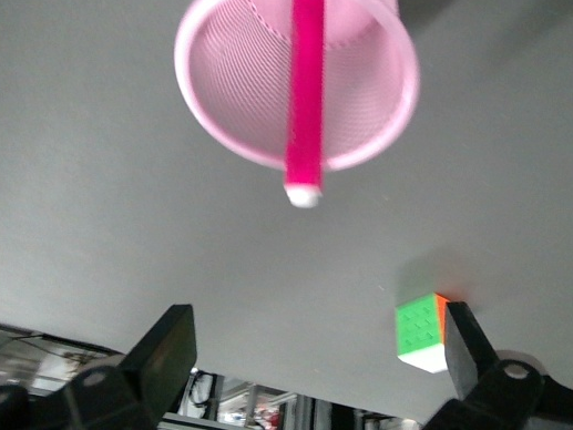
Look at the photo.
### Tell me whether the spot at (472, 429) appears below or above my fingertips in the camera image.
Below

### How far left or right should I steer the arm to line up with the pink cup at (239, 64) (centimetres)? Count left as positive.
4.0

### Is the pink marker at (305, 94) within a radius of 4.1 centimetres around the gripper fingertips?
No

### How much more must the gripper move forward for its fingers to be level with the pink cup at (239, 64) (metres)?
0.045

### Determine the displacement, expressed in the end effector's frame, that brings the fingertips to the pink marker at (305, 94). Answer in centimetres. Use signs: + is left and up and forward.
(0.6, 9.0, 1.0)

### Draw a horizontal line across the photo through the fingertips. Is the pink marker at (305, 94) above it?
Yes

